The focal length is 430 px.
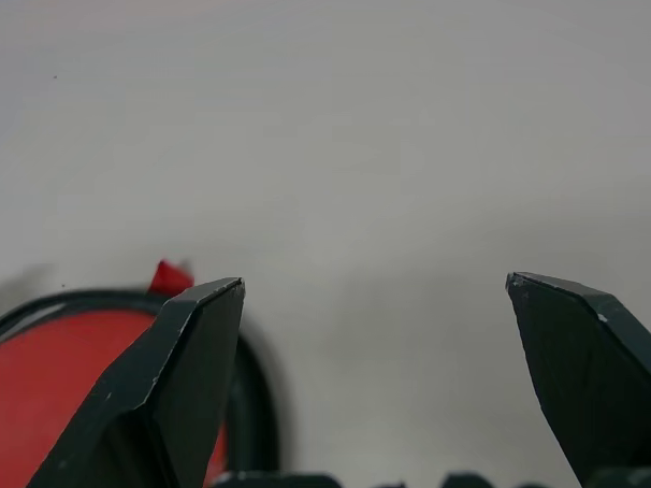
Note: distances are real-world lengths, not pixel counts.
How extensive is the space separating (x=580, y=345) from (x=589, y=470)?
2.1cm

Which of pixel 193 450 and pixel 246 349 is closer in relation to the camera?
pixel 193 450

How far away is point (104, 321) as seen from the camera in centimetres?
20.5

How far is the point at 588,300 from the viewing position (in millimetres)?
75

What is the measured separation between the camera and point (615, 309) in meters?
0.072

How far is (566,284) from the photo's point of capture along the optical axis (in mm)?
86

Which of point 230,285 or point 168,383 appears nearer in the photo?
point 168,383

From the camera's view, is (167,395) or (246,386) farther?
(246,386)

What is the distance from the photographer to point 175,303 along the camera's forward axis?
0.077m

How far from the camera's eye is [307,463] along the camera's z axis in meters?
0.162

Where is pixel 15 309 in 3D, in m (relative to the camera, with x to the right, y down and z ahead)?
(-0.175, 0.037, 0.236)

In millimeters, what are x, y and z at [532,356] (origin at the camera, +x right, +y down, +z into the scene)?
(45, 24, 91)

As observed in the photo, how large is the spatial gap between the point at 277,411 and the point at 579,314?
13.4cm

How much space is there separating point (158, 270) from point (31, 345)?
70 mm

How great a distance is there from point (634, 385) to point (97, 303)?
22.3 centimetres

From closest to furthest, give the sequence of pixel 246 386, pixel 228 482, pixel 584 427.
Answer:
pixel 228 482
pixel 584 427
pixel 246 386

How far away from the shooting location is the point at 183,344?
0.220 ft

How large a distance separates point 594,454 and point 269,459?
12.3 centimetres

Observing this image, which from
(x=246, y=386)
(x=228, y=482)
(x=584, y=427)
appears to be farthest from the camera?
(x=246, y=386)

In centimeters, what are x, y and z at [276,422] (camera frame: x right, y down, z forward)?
(-2.0, 7.4, 17.4)

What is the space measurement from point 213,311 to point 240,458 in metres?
0.108

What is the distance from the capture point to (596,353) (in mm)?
70

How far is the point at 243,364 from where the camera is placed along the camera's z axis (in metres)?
0.184
